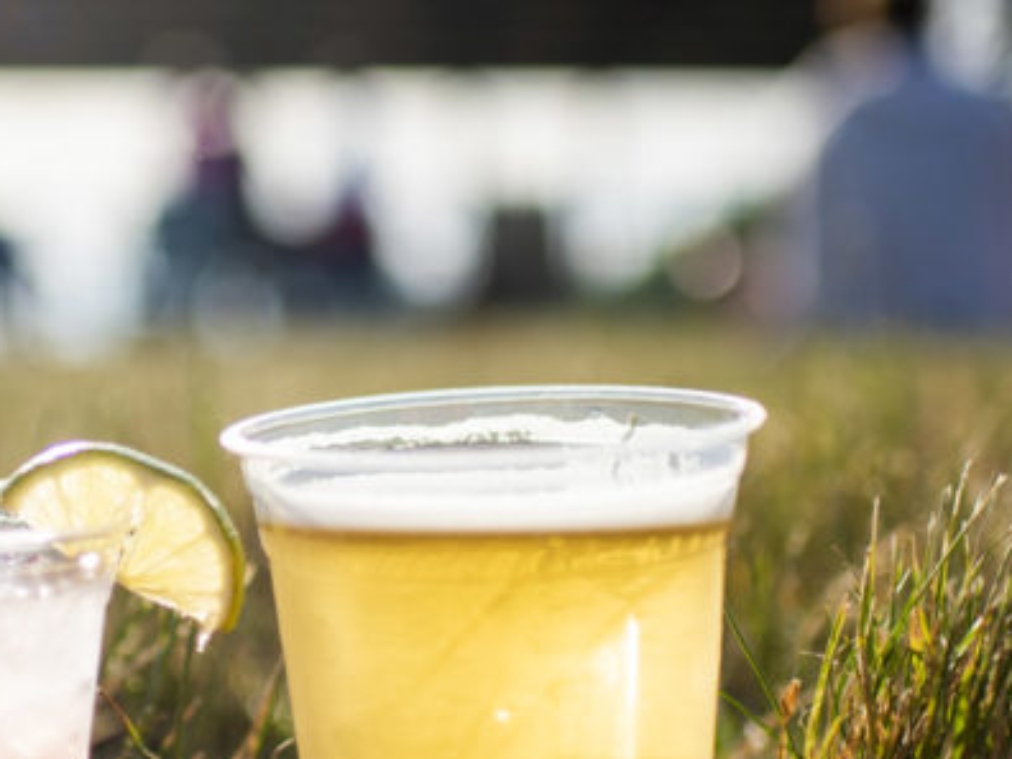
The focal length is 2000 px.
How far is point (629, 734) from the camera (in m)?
0.340
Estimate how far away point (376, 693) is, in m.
0.344
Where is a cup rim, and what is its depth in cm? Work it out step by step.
Pixel: (484, 453)
Edge pixels: (218, 438), (767, 412)
Span in pixels = sqrt((767 - 218)^2 + (438 - 412)^2) = 550 px
Actual span ≈ 9.5 cm
Distance = focal length * actual span / span in pixels = 2000 * 9.5 / 550 = 34.5 cm
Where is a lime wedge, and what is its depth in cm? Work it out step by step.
Pixel: (149, 522)
Edge pixels: (34, 456), (241, 591)
Span in pixels = sqrt((241 - 34)^2 + (591 - 456)^2) = 247 px
Actual span ≈ 4.4 cm
Distance = focal length * actual span / span in pixels = 2000 * 4.4 / 247 = 35.6 cm
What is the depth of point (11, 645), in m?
0.342
